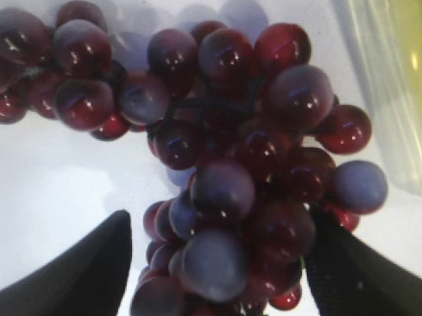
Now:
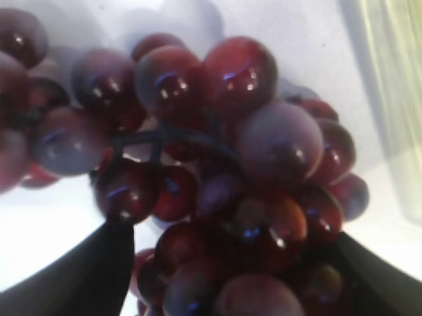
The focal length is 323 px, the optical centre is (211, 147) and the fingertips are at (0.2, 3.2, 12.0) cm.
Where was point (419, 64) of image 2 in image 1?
[396, 49]
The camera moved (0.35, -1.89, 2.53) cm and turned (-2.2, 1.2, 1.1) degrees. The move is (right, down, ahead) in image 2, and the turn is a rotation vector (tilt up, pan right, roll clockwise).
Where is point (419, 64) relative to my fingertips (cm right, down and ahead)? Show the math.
In image 1: (396, 49)
Lens distortion: small
With the camera's turn undone = (396, 49) rotated by (2.2, -1.2, -1.1) degrees = (387, 33)
Disparity in x = 387 - 419 = -32 px
Pixels from centre = 387 - 211 = 176 px
Depth = (focal length × move right - pixels from centre × move ahead) / disparity = (323 × 0.35 - 176 × 2.53) / (-32) = (113.05 - 445.28) / (-32) = -332.23 / (-32) = 10.4 cm
Right of the camera = (x - centre x) × depth / focal length = (419 - 211) × 10.4 / 323 = 6.7 cm
Down from the camera = (y - centre y) × depth / focal length = (64 - 147) × 10.4 / 323 = -2.7 cm
From the fingertips = (right, down, depth) - fingertips = (6.7, -2.7, 10.4) - (0.2, 3.2, 12.0) = (6.5, -5.9, -1.6) cm
Between the fingers? no
